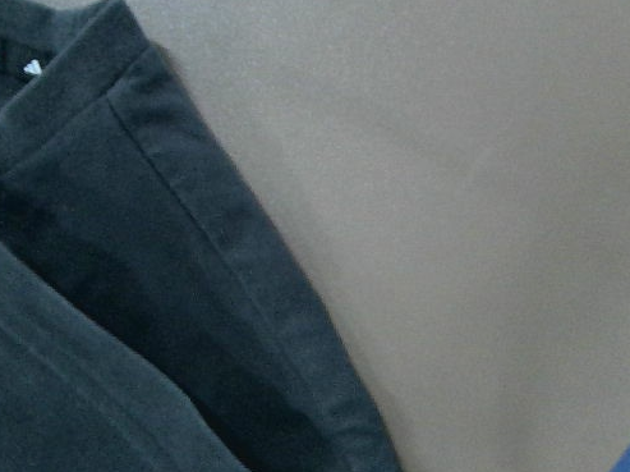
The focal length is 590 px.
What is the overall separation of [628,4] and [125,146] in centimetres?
14.4

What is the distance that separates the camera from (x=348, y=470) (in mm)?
164

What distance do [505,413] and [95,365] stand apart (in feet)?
0.369

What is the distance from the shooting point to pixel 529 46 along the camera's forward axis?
16.4 centimetres

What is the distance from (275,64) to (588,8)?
0.088 meters

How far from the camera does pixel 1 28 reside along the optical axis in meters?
0.170

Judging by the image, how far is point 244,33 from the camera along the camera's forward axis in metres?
0.169

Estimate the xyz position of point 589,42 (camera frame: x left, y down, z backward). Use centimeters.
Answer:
(-7.5, -5.3, -16.2)

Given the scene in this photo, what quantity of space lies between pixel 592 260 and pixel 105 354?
0.443 ft

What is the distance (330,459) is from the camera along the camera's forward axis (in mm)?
164

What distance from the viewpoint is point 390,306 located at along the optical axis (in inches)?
6.51

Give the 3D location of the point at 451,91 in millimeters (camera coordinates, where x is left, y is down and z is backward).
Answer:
(-38, -40, -165)

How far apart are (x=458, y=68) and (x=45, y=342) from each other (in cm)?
13.9

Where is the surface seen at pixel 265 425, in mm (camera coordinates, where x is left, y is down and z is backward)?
(14, 52, -165)

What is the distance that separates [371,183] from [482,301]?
4.4 cm

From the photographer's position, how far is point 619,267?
161 mm

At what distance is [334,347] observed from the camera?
0.164m

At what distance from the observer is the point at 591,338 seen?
0.161 metres
